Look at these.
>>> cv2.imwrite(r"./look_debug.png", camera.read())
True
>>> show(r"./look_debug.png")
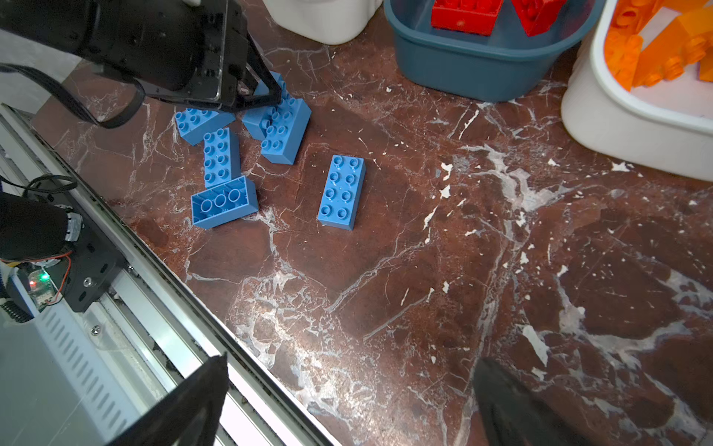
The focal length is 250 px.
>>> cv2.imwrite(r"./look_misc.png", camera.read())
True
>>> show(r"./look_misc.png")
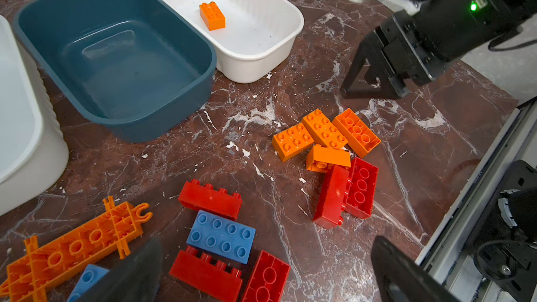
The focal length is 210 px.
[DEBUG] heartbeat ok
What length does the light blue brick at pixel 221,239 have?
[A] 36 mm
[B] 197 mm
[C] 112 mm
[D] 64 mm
D
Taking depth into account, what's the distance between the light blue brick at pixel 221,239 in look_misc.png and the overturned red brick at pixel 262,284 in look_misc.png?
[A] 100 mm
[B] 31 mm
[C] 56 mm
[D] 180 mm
C
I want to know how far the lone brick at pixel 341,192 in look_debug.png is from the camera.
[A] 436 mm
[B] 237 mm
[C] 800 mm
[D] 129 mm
B
